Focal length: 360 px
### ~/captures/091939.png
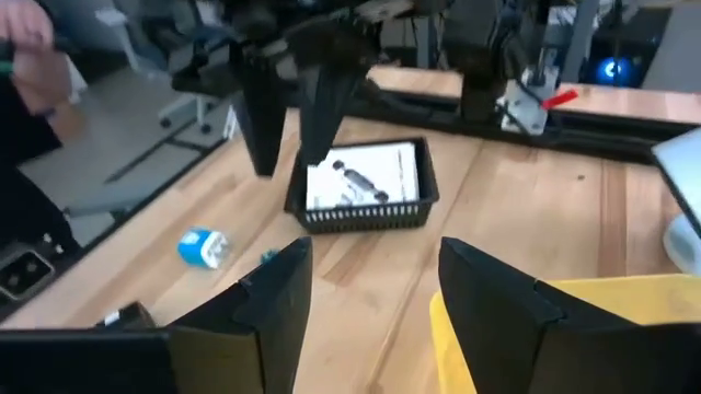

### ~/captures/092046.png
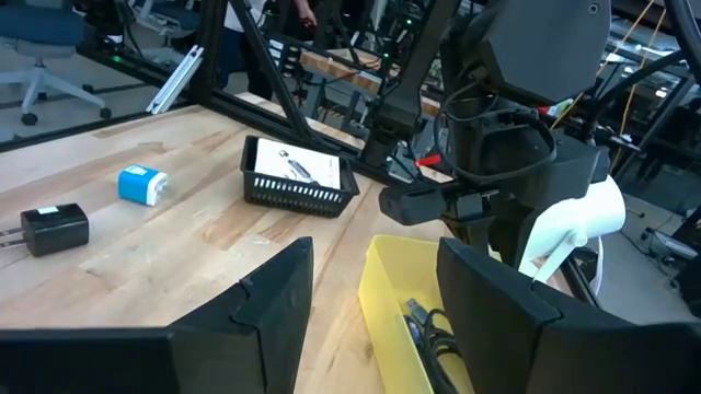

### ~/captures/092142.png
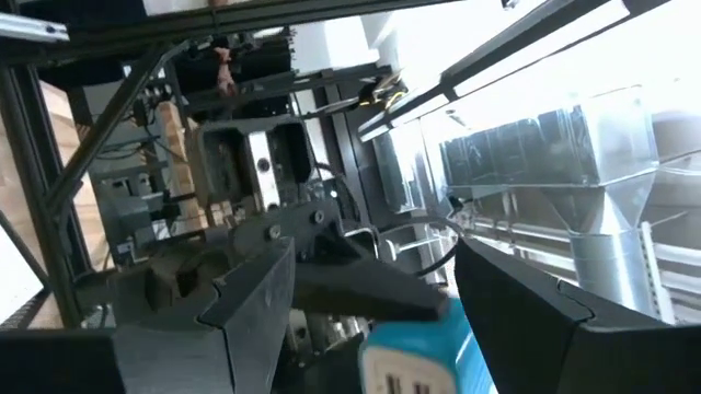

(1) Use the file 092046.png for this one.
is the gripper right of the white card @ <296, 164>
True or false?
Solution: True
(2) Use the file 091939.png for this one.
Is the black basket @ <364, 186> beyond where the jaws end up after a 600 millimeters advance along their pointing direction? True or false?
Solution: False
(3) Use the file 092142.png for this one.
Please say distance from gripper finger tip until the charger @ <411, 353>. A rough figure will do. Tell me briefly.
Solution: Close to 29 millimeters.
